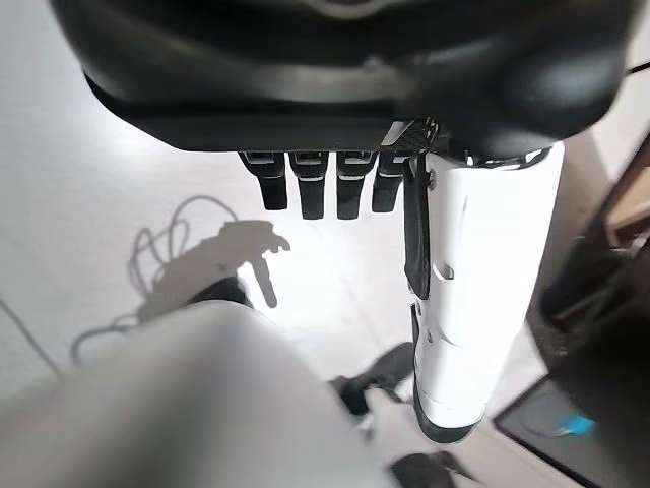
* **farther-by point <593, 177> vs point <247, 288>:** 7.2 inches.
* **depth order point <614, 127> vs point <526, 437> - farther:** Point <614, 127>.
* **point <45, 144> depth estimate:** 21.7 inches.
